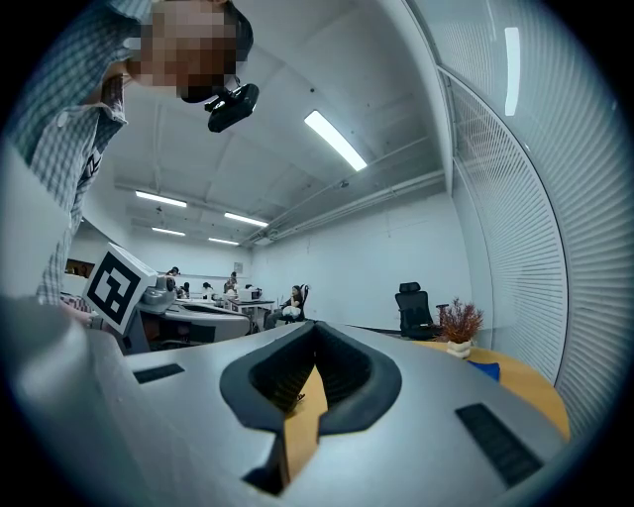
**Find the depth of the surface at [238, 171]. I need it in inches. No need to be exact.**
approx. 119 inches

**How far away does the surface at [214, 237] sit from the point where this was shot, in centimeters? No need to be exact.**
approx. 534 centimeters

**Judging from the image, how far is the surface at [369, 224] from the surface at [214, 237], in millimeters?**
approx. 5772 millimeters

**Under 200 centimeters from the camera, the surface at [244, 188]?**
no

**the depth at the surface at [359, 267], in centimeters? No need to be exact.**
approx. 319 centimeters

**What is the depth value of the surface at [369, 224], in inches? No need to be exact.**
approx. 125 inches

